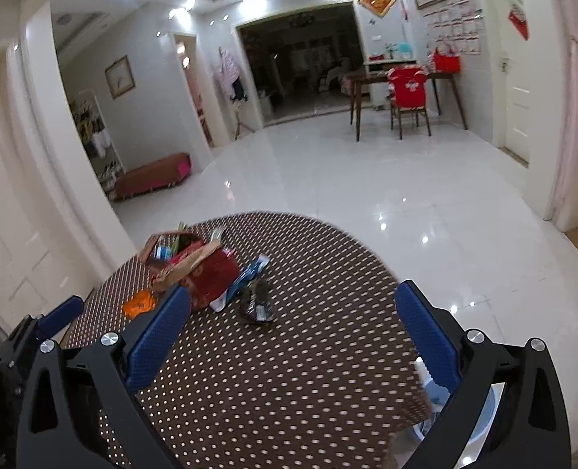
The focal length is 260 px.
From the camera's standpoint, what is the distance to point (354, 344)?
25.7cm

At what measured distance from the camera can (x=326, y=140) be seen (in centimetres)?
304.2

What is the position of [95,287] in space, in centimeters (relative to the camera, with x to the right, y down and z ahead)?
(-149.9, 44.2, 155.6)

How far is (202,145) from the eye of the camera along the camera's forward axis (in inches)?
128.50

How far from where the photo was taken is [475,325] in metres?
0.827

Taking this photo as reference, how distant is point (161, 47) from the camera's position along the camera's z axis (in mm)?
2321

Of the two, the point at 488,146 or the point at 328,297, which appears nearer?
the point at 328,297

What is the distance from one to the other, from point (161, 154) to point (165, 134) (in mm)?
294

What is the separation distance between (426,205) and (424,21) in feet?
10.168

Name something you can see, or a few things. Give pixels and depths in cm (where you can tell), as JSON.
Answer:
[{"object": "brown dotted cloth", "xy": [271, 371], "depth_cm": 25.7}, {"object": "crumpled red snack bag", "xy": [200, 267], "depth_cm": 32.1}, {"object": "orange wrapper", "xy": [139, 302], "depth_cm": 34.2}, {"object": "light blue bin", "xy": [483, 418]}, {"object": "dark wrapper", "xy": [256, 303], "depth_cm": 31.8}, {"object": "chair", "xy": [408, 93], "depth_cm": 221.6}]

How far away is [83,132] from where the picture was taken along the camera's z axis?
9.163ft

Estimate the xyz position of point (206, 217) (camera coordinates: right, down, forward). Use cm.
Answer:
(-71.6, -14.0, 216.2)

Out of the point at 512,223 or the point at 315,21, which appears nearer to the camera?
the point at 512,223

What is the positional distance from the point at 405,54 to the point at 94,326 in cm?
489.9

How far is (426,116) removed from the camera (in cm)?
240.3

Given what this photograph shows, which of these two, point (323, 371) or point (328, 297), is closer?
point (323, 371)

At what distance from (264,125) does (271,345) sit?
4712mm

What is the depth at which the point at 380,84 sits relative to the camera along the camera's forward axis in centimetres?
347.0
